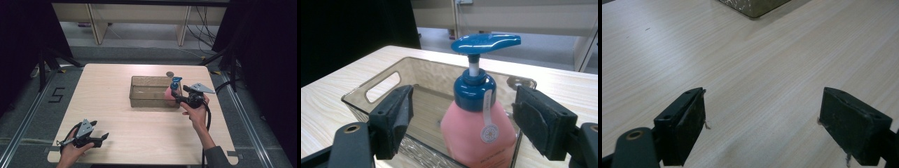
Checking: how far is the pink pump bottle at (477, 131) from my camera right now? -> 0.133 m
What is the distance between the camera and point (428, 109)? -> 0.304 m
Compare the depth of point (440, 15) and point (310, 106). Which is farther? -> point (440, 15)
